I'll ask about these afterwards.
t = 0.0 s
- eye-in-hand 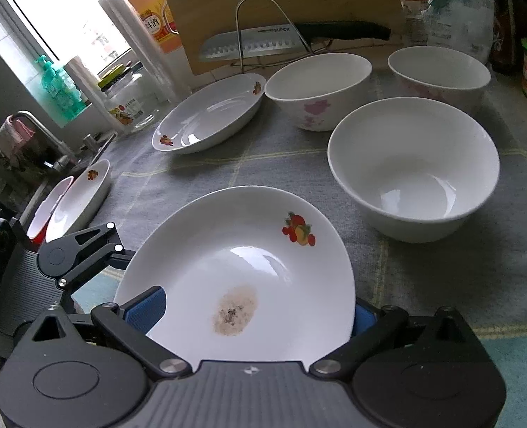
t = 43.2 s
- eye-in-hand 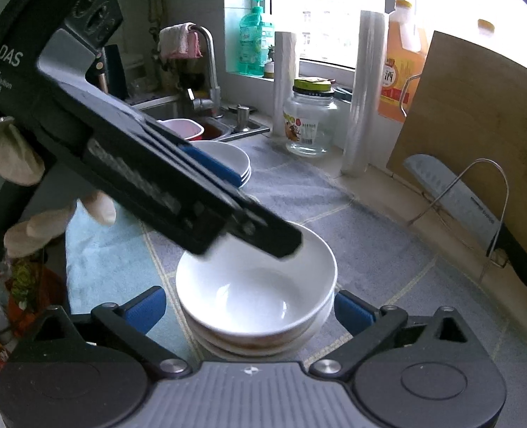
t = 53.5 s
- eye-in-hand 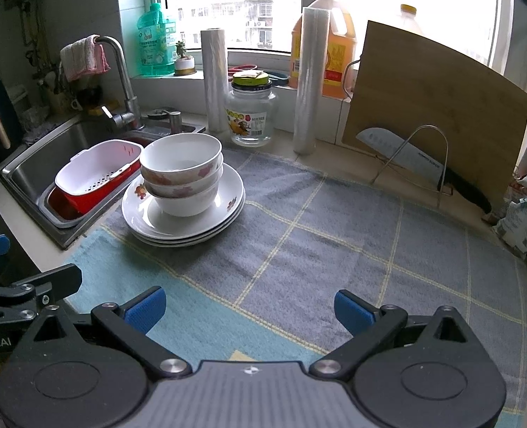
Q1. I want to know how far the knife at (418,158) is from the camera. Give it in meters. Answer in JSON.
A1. {"answer_m": 0.402}

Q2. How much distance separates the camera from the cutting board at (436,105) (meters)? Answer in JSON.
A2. {"answer_m": 0.361}

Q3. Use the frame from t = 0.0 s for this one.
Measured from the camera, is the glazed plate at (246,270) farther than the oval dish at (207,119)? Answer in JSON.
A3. {"answer": false}

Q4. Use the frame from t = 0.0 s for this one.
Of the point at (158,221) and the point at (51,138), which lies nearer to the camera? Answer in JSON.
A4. {"answer": "point at (158,221)"}

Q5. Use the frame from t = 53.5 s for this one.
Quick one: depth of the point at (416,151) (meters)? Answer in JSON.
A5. {"answer_m": 0.398}

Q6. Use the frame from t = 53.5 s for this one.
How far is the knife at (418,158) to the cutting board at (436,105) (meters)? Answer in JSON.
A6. {"answer_m": 0.107}

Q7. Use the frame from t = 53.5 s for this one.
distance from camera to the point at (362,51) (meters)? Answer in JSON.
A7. {"answer_m": 0.383}

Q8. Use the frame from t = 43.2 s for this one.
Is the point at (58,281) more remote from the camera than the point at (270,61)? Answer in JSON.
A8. {"answer": true}

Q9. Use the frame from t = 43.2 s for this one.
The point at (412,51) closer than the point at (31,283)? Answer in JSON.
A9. {"answer": true}

